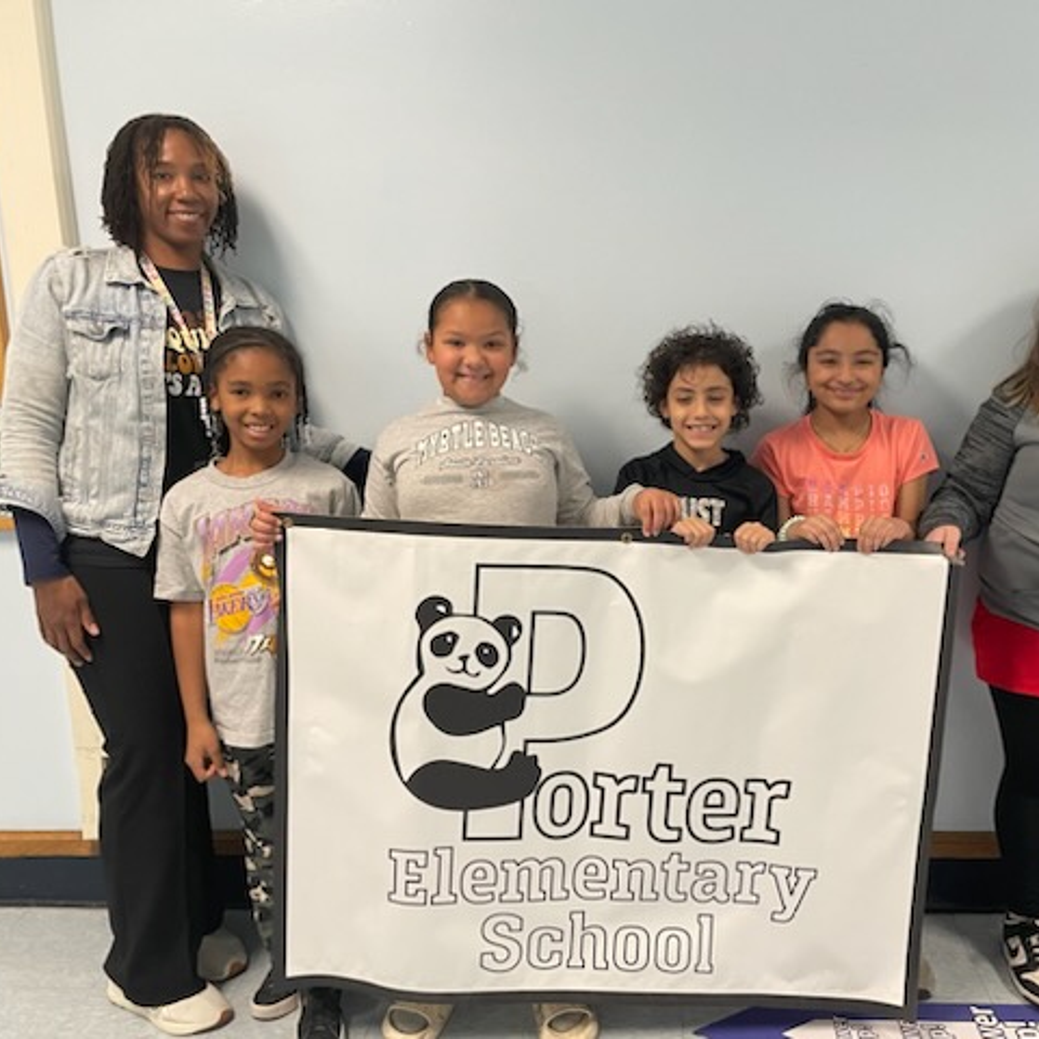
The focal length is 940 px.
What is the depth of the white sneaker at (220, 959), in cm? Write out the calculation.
Edges: (221, 927), (221, 983)
Real size parallel to the image plane ≈ 11.1 cm
Size in the image = 983 − 927 = 56 px
Depth = focal length × real size / size in the image = 940 × 11.1 / 56 = 186.3 cm
